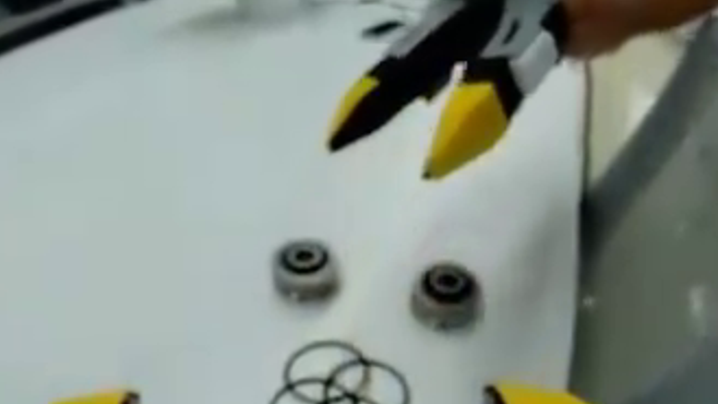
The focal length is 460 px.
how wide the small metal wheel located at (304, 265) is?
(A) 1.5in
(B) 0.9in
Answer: (A) 1.5in
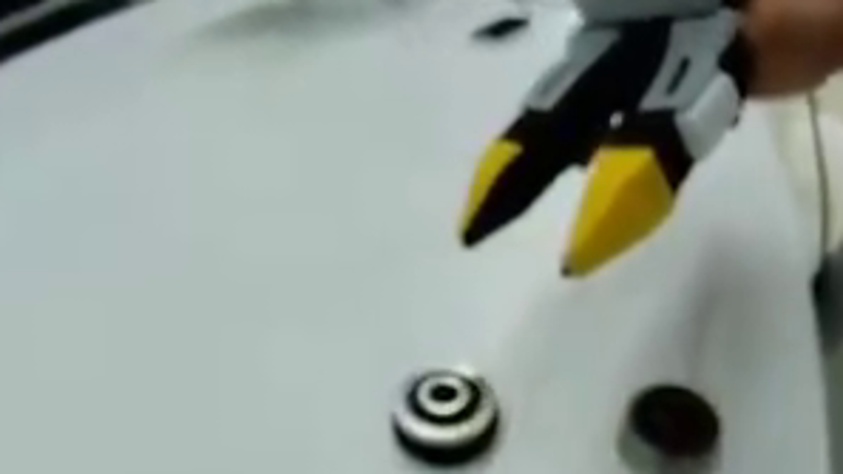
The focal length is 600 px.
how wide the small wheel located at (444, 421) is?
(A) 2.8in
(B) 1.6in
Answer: (B) 1.6in
